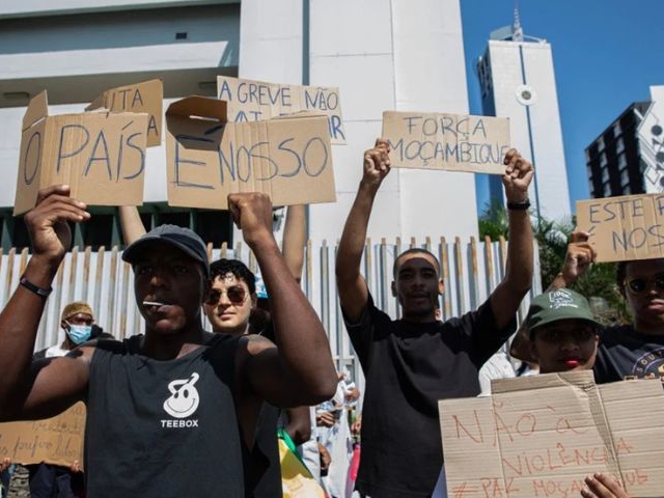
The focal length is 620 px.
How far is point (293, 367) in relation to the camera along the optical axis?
1685 mm

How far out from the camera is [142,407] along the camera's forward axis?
68.4 inches

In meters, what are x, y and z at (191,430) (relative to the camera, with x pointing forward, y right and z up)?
(1.71, -0.39, -0.50)

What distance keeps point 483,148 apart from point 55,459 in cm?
344

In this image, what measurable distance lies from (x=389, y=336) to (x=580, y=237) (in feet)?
4.07

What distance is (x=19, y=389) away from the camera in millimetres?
1701

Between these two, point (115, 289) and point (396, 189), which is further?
point (396, 189)

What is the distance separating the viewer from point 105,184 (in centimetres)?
230

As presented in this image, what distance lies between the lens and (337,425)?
649cm

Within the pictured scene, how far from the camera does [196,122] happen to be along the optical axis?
2.49 m

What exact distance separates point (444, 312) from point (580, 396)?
23.3 ft

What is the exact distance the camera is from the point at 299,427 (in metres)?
3.19

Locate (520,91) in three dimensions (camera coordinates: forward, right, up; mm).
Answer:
(71775, 21628, 18073)

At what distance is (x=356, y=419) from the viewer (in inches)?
311

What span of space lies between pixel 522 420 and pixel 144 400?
124 cm

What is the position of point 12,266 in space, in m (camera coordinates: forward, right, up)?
(9.19, -4.81, -0.26)

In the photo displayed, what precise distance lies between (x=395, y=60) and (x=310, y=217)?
12.4 ft

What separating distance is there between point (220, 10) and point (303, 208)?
43.8 feet

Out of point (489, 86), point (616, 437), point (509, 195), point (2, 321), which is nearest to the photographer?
point (2, 321)

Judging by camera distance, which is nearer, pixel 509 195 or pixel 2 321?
pixel 2 321

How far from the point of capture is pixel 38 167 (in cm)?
227

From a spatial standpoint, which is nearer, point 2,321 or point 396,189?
point 2,321

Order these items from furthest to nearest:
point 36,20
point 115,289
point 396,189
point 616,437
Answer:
1. point 36,20
2. point 396,189
3. point 115,289
4. point 616,437
